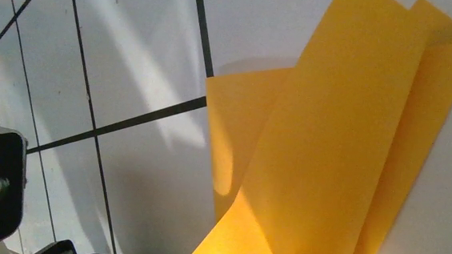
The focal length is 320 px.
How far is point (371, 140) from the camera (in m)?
0.080
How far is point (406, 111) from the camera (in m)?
0.076
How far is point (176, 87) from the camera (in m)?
0.129
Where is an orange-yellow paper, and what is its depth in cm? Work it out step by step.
Position in the image: (298, 211)
Edges: (257, 143), (369, 203)
Apparent span = sqrt((369 - 257)**2 + (203 - 143)**2) = 127 px
Real span ~ 3.6 cm
Depth = focal length * real span / apparent span = 320 * 3.6 / 127 = 9.1 cm
